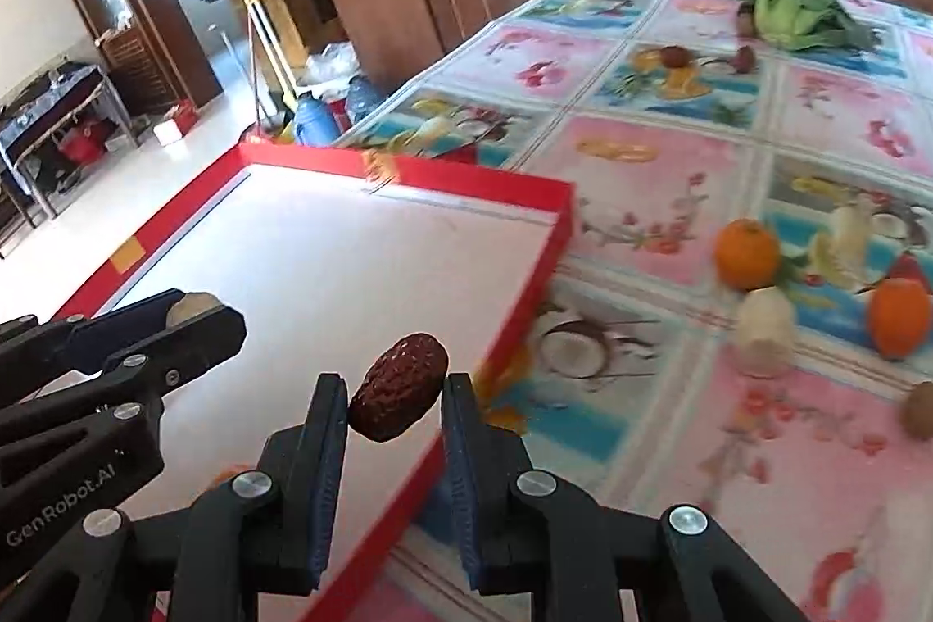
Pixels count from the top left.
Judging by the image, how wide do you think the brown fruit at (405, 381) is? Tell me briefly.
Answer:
Maybe 1.7cm.
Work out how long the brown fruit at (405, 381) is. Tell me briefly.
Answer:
It measures roughly 2.9cm.
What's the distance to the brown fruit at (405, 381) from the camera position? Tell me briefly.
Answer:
It's roughly 11.5cm from the lens.
